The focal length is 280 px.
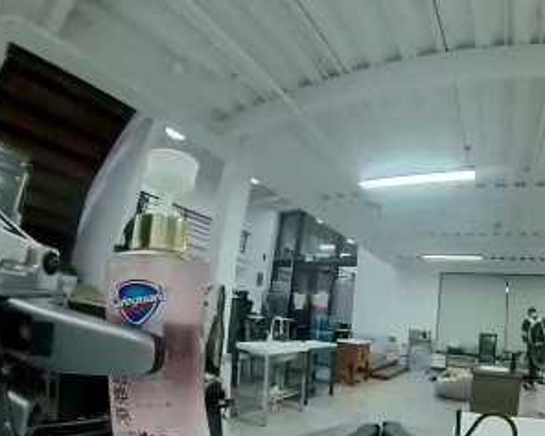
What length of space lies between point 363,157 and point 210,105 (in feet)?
5.206

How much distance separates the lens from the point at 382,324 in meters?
5.051

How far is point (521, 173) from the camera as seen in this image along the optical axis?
2206 millimetres

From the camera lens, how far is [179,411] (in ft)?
0.523

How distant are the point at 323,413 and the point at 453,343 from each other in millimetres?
3206

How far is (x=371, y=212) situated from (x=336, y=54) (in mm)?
2837

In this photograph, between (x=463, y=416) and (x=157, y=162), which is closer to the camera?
(x=157, y=162)

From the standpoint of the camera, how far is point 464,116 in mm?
1917

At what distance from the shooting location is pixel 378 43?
167.3 centimetres

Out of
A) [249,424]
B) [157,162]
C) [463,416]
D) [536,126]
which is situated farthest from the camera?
[249,424]

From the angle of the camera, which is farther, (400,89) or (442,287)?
(442,287)

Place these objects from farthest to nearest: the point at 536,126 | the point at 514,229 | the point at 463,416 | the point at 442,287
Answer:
the point at 442,287 > the point at 514,229 > the point at 536,126 > the point at 463,416

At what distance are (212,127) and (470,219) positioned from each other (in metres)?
3.694

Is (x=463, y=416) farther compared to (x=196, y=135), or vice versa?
(x=196, y=135)

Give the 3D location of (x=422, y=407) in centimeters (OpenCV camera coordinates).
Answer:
(180.1, 248.5, 268.5)

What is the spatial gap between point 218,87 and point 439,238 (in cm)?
427.4

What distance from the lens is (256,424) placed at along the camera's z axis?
241.2 cm

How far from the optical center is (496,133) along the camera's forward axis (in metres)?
1.904

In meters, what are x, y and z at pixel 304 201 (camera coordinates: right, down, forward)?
(0.447, -0.242, 4.076)

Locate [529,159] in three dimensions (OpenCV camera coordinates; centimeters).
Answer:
(237.7, -74.6, 196.2)

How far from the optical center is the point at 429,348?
4356mm

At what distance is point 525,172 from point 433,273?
309.1 cm

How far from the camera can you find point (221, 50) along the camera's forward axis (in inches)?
80.94
